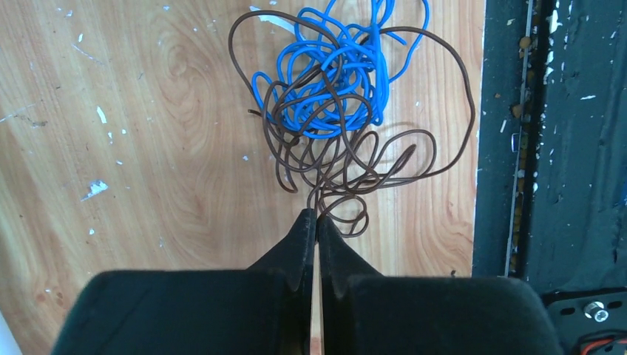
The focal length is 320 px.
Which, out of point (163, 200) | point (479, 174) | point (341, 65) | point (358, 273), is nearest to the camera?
point (358, 273)

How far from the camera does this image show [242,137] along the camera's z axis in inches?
7.06

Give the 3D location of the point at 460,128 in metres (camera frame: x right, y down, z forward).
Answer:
(0.084, -0.031, 0.189)

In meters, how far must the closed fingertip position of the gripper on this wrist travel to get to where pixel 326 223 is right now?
0.023

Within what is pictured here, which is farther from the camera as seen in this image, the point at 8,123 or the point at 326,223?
the point at 8,123

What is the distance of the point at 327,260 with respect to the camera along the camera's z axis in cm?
8.9

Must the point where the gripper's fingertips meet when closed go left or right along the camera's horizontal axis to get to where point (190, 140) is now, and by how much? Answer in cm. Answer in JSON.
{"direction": "left", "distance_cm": 7.1}

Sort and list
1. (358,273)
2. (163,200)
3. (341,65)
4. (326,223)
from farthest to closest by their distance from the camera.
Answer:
1. (163,200)
2. (341,65)
3. (326,223)
4. (358,273)

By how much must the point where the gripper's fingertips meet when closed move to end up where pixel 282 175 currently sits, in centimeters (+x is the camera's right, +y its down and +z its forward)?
(-2.1, -2.2, 3.9)

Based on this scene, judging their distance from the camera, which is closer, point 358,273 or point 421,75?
point 358,273

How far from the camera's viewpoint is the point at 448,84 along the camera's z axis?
7.11 inches

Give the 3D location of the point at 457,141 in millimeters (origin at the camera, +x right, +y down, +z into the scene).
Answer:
(83, -24, 191)

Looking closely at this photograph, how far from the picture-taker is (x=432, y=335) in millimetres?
31

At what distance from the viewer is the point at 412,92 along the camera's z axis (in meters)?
0.180

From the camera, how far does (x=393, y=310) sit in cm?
3.2

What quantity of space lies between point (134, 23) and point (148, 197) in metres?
0.093

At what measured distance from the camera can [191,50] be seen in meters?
0.164

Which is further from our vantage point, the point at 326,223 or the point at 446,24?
the point at 446,24

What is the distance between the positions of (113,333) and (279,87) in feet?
0.513

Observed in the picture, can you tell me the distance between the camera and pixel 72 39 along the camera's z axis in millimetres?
158

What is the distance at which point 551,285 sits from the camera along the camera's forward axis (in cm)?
22.8

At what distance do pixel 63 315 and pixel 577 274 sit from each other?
352 mm

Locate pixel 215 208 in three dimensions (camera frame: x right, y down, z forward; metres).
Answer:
(-0.062, 0.017, 0.190)

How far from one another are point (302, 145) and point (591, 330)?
10.05 inches

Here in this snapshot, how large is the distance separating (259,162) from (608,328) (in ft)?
0.928

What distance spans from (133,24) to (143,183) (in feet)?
0.275

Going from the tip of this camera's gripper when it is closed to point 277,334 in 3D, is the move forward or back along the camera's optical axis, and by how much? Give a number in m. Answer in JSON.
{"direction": "back", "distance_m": 0.113}
